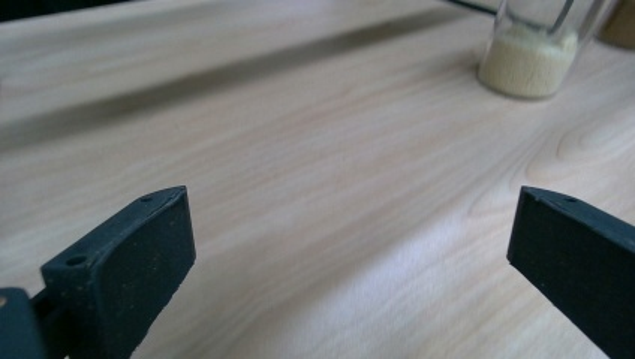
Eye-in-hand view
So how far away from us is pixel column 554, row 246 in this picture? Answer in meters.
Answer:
0.075
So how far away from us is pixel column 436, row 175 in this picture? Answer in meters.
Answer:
0.176
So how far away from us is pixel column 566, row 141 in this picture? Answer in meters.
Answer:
0.194
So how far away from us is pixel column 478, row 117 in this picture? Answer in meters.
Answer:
0.214
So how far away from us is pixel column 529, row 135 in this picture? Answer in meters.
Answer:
0.199
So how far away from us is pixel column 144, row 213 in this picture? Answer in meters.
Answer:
0.072
